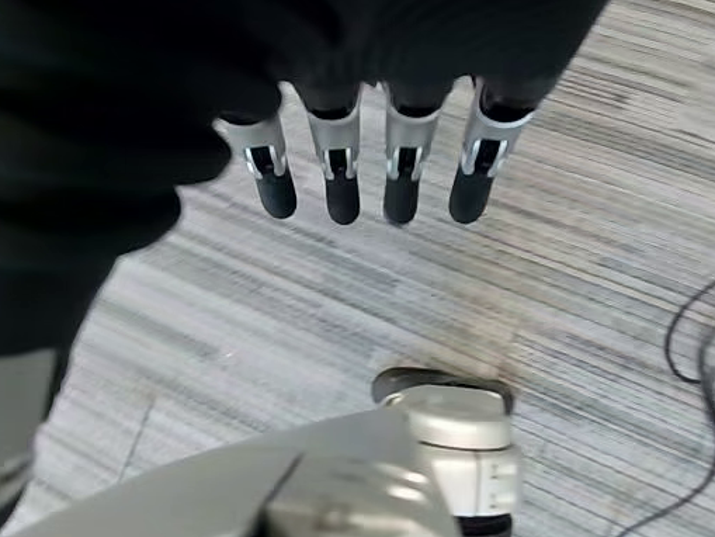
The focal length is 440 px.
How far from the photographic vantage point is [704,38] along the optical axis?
56.6 centimetres

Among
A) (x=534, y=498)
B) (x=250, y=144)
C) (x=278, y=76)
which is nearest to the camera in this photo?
(x=278, y=76)

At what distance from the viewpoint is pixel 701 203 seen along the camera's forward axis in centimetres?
55.3

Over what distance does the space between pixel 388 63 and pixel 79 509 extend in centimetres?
16.4

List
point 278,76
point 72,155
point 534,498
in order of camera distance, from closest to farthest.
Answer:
point 72,155 → point 278,76 → point 534,498

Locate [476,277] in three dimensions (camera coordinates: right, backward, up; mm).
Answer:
(155, -583, -12)

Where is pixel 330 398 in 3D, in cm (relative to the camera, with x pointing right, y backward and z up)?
(-3.7, -60.2, -17.9)

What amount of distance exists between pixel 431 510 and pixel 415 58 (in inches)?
7.65

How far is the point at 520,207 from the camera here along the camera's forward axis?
58.1 centimetres

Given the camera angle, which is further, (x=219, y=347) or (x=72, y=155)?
(x=219, y=347)

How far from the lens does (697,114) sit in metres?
0.561

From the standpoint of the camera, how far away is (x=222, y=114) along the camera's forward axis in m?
0.095

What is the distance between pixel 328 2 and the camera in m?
0.069

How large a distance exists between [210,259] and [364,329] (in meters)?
0.251

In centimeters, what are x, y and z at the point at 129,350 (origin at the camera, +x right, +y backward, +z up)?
(-34.5, -65.8, -12.5)

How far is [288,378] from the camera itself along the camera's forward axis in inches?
24.23

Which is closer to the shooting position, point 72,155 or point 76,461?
point 72,155

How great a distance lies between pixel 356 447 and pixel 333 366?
37.0 cm

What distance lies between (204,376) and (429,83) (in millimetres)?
620

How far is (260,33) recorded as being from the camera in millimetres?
70

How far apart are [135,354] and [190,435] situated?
0.147 metres

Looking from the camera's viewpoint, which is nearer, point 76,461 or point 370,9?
point 370,9

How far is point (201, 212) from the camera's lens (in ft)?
2.151
